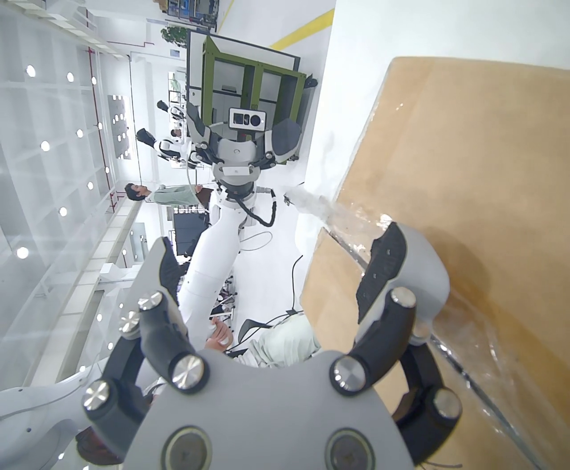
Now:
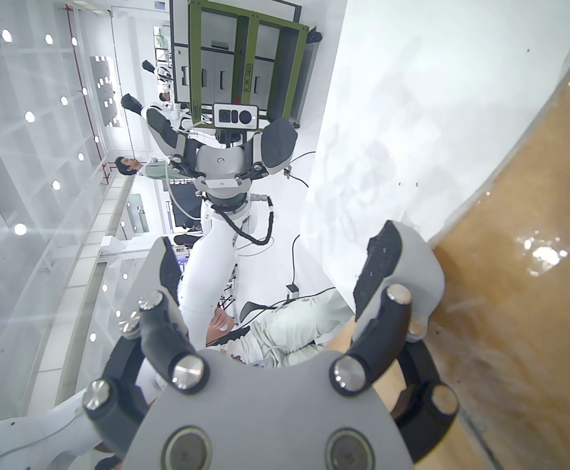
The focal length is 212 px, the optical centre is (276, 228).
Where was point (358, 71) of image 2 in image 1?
[337, 104]
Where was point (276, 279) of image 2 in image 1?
[275, 305]
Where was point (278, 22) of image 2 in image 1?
[280, 70]
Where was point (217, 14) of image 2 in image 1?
[227, 63]
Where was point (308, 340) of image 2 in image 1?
[305, 355]
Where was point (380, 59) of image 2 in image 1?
[351, 94]
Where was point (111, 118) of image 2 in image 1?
[123, 151]
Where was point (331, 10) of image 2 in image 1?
[324, 60]
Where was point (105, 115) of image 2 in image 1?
[117, 148]
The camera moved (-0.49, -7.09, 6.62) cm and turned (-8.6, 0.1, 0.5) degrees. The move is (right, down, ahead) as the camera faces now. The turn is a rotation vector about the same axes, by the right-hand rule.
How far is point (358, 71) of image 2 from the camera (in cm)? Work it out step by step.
Same point in image 1: (337, 104)
Lens distortion: too large to triangulate
Depth: about 29.3 cm
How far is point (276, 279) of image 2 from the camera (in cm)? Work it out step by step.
Same point in image 1: (275, 305)
Lens distortion: small
With the camera's turn undone = (275, 305) rotated by (8.6, -0.1, -0.5) degrees = (275, 271)
Parallax in y = 271 - 279 = -8 px, too small to triangulate
Depth: about 237.0 cm
